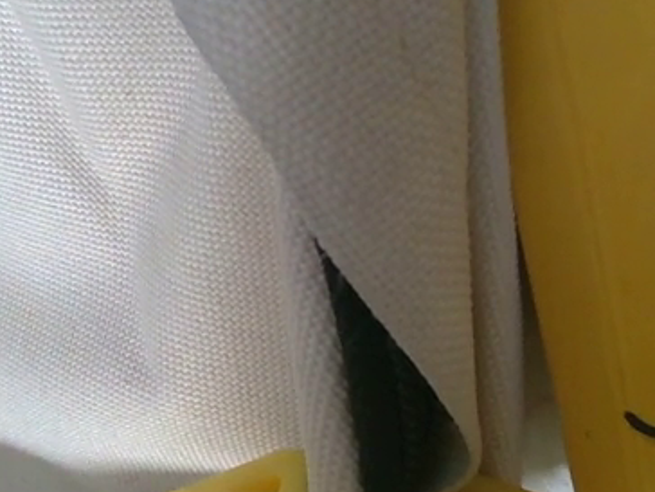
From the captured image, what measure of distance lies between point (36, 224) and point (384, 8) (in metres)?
0.080

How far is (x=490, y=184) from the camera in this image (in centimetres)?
6.6

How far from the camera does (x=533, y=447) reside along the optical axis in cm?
8.3

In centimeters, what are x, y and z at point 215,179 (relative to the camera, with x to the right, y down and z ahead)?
(-1.5, -0.9, 9.2)

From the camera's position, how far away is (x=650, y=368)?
2.62 inches

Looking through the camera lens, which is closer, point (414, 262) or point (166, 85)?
point (414, 262)

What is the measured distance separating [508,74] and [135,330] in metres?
0.074

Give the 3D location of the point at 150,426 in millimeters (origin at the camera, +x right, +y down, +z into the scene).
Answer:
(-30, 30, 120)

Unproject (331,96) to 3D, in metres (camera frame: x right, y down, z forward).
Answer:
(0.000, -0.013, 0.061)

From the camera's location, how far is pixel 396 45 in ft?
0.199

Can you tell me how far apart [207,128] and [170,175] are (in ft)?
0.037

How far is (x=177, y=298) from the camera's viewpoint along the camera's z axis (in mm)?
104

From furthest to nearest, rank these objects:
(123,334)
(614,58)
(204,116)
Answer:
(123,334) > (204,116) > (614,58)

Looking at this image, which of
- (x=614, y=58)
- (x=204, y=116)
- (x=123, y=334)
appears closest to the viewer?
(x=614, y=58)

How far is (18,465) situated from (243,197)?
93mm

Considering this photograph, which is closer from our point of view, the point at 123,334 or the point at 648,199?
the point at 648,199

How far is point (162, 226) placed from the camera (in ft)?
0.335

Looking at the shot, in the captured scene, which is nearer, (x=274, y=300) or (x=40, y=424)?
(x=274, y=300)

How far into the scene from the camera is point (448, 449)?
0.073 m

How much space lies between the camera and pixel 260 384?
0.336 feet

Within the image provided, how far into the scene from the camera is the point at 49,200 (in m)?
0.114
